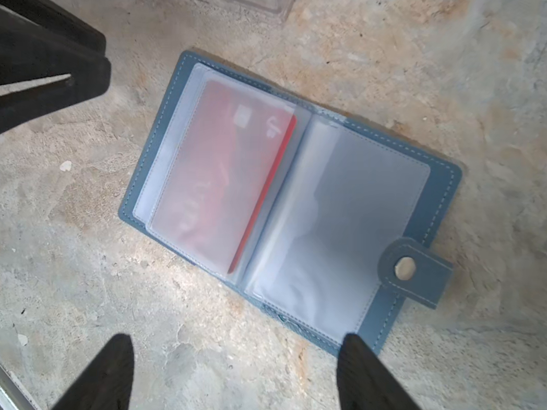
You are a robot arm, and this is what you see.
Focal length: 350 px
- If a short strip of tape had to go all the way around its width, which is it less likely to reach around, the red VIP card near column 237, row 135 or the slate-blue leather-look card holder near column 304, row 204?
- the slate-blue leather-look card holder
- Which would need a smaller patch of clear table to be put down, the slate-blue leather-look card holder near column 304, row 204 or the red VIP card near column 237, row 135?
- the red VIP card
